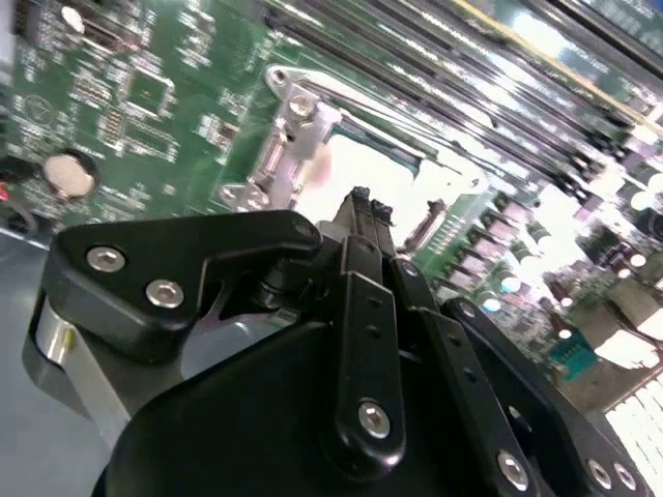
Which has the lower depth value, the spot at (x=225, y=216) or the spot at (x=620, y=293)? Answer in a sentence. The spot at (x=225, y=216) sits closer.
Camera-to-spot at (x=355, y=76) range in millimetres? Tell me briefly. About 157 millimetres from the camera.
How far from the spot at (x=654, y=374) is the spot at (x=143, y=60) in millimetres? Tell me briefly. Estimated: 262 millimetres.
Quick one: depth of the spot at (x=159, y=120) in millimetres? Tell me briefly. Estimated at 170 millimetres.
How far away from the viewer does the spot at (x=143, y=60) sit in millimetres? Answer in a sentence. I'd say 159 millimetres.
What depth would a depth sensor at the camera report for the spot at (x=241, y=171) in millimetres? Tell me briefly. 181 millimetres or so.
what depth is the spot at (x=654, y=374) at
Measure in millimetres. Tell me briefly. 189 millimetres.
